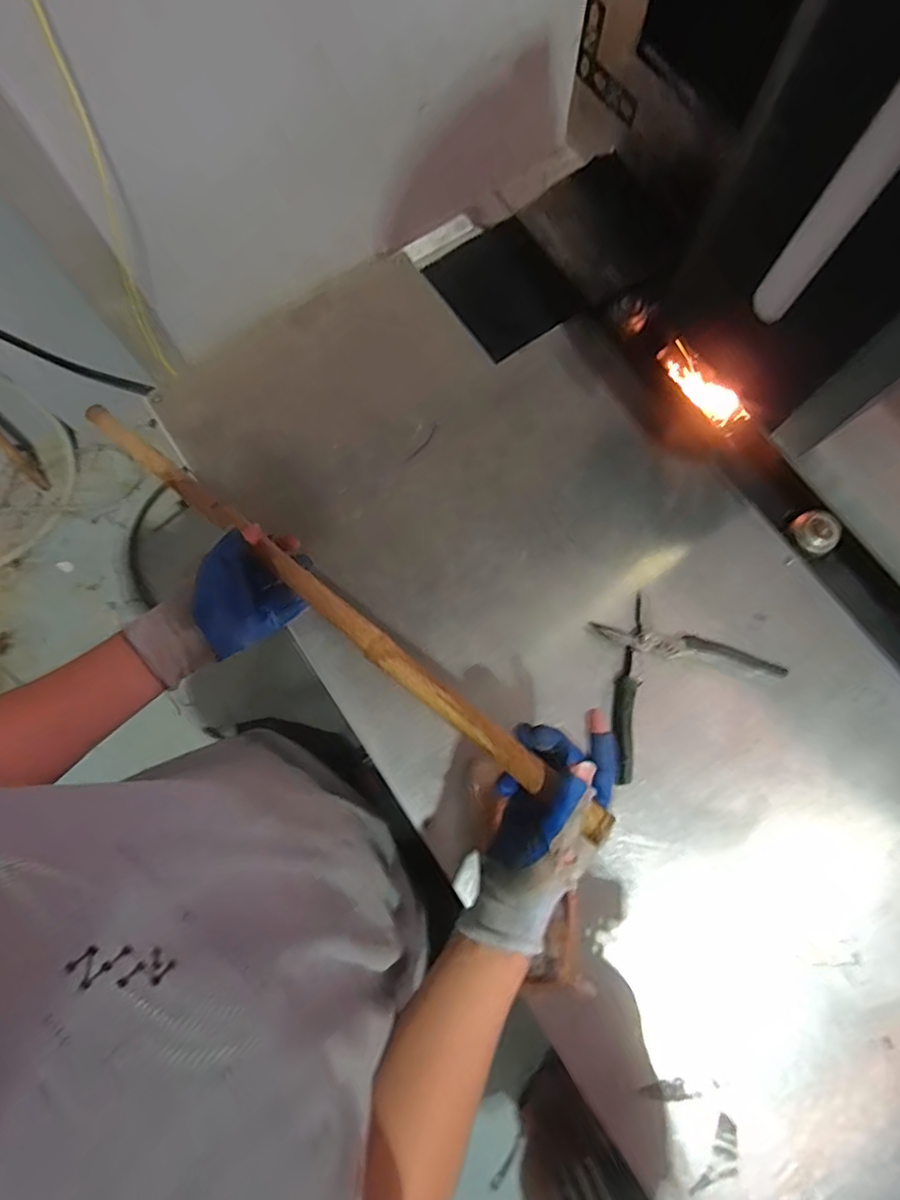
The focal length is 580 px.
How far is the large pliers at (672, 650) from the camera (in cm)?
61.2
